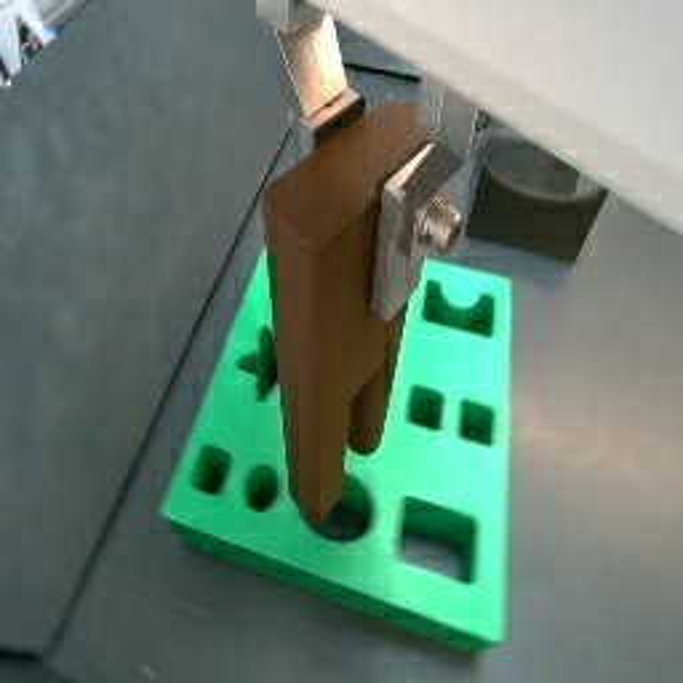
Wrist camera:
The distance from the camera to the spot at (540, 222) comes out to 44.2 centimetres.
Measured from the camera, the spot at (436, 494) is 29.6 centimetres away.
The distance between the lens and the spot at (137, 62) is 42.0 centimetres.
